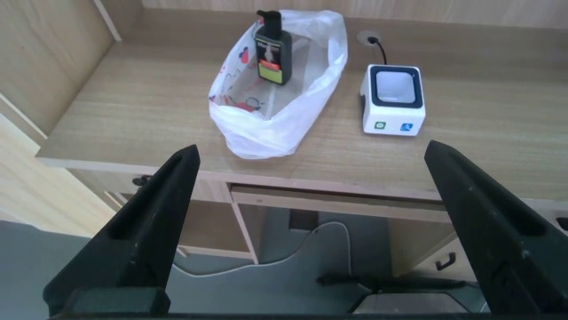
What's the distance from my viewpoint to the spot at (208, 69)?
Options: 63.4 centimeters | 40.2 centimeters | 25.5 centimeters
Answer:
63.4 centimeters
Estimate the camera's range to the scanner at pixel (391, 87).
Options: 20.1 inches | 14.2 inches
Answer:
20.1 inches
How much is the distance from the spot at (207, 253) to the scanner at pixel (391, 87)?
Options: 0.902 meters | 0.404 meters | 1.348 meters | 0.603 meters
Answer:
0.902 meters
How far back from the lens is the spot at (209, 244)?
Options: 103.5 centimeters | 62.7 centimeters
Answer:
103.5 centimeters
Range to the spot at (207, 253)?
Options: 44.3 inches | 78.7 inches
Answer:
44.3 inches
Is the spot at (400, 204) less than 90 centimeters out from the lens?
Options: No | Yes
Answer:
Yes
